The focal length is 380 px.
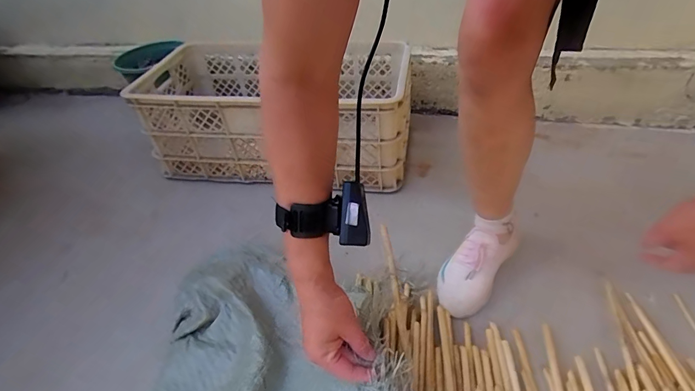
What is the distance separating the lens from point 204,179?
1.013 meters

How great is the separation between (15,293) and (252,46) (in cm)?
88.5

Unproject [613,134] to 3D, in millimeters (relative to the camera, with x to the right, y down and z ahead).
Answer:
(718, -163, 1036)

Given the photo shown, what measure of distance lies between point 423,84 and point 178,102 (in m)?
0.675

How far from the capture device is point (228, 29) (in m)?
1.158

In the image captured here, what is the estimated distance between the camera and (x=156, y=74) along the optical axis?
101.8cm

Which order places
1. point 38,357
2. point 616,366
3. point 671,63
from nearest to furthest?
point 616,366, point 38,357, point 671,63

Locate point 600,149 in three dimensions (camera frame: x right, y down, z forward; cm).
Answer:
(67.4, -12.2, 102.1)

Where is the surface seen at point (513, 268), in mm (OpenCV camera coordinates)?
(336, 147, 775)

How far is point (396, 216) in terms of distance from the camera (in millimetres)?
921

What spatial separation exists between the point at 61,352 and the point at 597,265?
1.122 metres

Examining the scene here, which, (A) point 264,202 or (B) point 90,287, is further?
(A) point 264,202

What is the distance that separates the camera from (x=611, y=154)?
1011 mm

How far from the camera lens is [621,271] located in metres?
0.861

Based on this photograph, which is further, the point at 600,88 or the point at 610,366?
the point at 600,88

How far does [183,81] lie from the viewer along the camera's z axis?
3.659 feet

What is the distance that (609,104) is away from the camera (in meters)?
1.050

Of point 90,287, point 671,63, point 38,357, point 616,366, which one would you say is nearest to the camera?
point 616,366

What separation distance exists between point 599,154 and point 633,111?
163mm

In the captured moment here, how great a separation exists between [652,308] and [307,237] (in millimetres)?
656

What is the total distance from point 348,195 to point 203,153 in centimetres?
69.2

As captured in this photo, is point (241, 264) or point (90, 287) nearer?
point (241, 264)

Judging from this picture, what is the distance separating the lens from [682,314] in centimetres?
64.2
